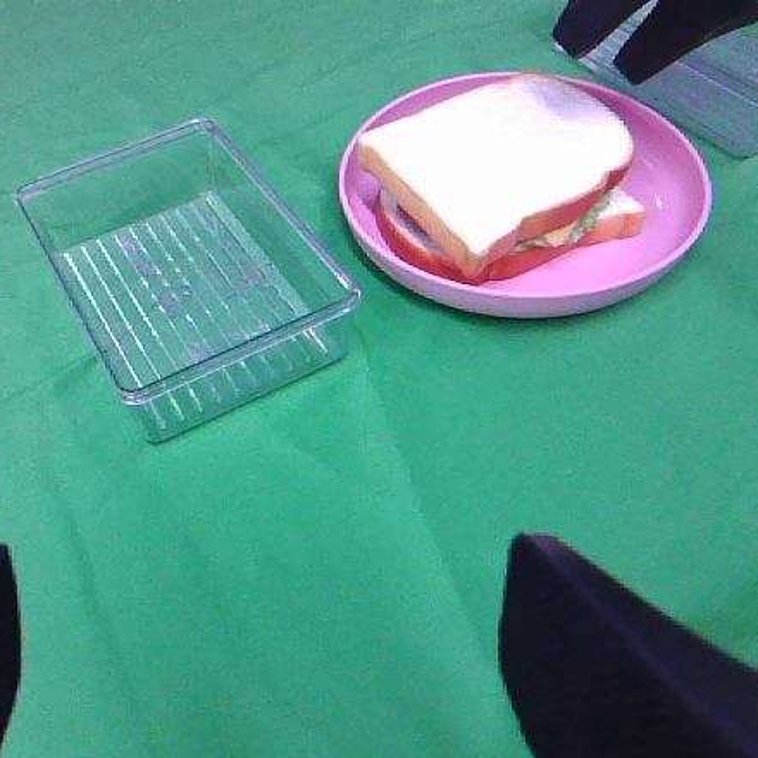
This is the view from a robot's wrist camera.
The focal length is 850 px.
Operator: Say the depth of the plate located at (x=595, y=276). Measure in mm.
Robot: 483 millimetres
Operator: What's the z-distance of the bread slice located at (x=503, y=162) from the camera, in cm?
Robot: 48.5 centimetres
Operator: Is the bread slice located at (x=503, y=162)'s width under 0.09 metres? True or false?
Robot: false
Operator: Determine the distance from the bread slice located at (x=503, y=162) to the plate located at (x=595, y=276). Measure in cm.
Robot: 8.3 centimetres
